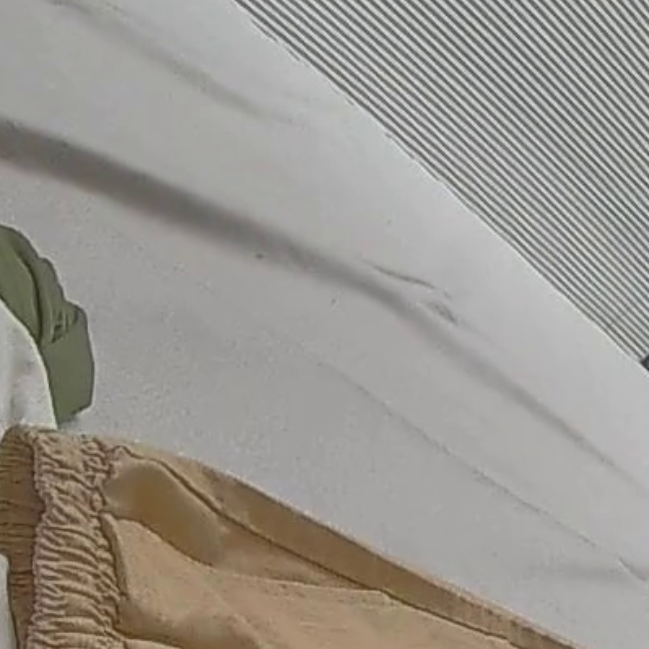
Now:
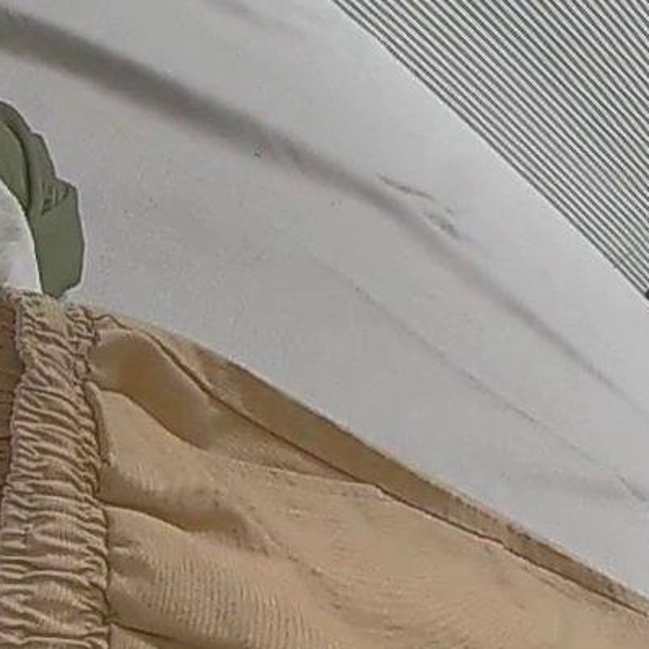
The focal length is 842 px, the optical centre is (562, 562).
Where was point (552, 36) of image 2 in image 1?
[546, 110]
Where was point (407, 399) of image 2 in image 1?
[411, 496]
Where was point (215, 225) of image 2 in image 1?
[220, 331]
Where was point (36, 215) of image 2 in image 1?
[48, 344]
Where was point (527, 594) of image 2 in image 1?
out of view
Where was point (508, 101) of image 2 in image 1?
[504, 175]
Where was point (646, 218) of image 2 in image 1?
[641, 284]
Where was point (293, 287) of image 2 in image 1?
[298, 390]
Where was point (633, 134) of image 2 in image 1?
[628, 203]
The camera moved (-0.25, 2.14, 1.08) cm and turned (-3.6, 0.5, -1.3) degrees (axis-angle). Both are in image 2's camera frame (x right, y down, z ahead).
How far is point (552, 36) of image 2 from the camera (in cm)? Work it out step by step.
Same point in image 1: (546, 110)
Lens distortion: too large to triangulate
Estimated depth: about 110.9 cm
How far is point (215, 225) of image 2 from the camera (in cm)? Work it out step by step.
Same point in image 1: (220, 331)
Lens distortion: too large to triangulate
Estimated depth: about 39.5 cm
